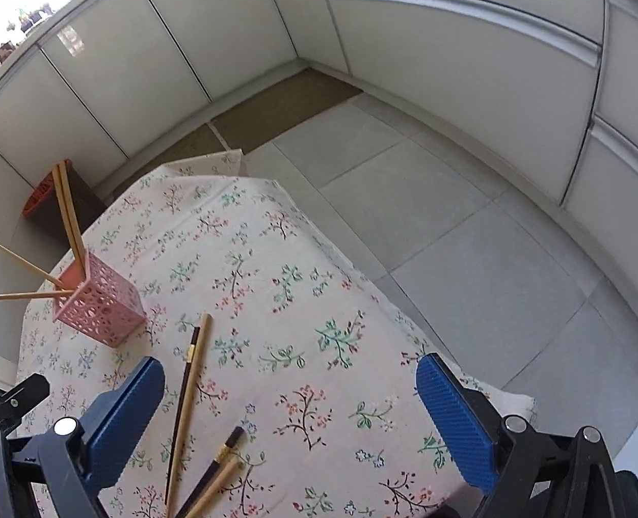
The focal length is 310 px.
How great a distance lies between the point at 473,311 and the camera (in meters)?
0.508

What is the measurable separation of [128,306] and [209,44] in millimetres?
1058

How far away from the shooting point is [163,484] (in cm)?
22.7

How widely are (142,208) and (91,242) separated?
129mm

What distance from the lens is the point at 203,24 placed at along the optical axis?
84.4cm

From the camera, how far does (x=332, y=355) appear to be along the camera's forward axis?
10.50 inches

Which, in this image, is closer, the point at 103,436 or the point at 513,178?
the point at 103,436

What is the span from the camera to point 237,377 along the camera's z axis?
27.8cm

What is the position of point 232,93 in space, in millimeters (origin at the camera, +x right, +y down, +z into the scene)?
(-337, -681, 1122)

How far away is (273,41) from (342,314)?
1193 millimetres

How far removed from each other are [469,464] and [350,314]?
21.6cm

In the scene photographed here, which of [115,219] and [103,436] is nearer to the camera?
[103,436]

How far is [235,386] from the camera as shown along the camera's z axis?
0.273 meters

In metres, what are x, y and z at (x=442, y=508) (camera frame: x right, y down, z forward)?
(0.105, 0.196, 0.178)

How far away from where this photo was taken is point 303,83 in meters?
1.123

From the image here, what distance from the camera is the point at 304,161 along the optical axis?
0.844 metres

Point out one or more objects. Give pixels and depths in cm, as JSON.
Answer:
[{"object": "loose sticks", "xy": [187, 404], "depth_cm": 26.8}, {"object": "basket", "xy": [103, 304], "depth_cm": 29.4}]

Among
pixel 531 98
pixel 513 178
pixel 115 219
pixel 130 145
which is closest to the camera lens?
pixel 531 98
